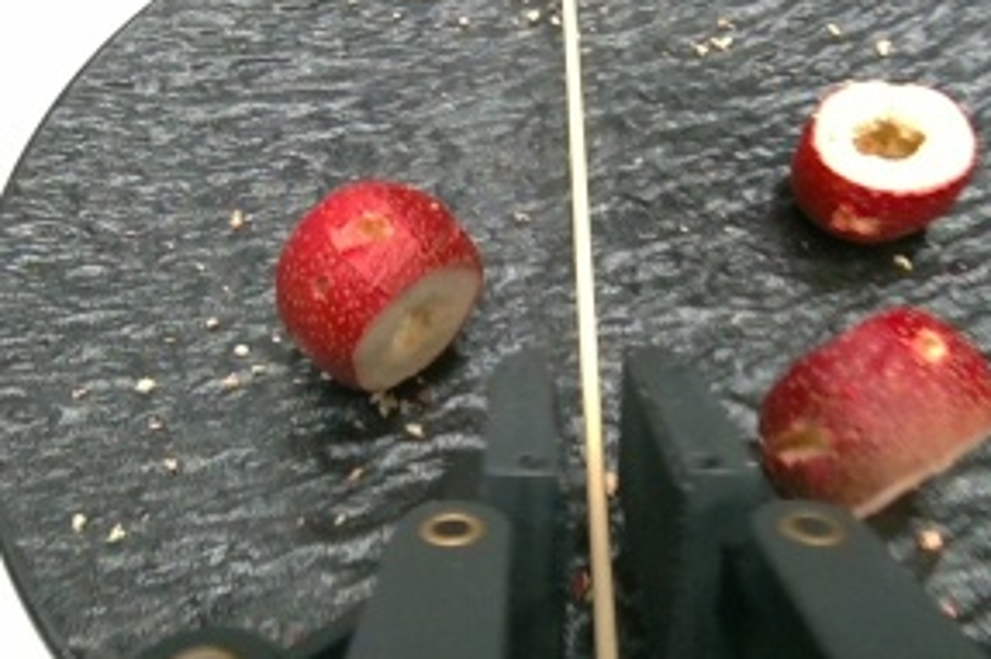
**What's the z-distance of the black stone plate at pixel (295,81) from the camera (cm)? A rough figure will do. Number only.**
15

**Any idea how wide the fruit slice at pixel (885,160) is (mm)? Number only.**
28

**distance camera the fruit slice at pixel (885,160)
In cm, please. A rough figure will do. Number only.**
13

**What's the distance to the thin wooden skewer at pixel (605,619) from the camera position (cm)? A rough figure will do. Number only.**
8

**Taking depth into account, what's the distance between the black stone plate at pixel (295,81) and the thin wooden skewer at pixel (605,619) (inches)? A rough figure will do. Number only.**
5

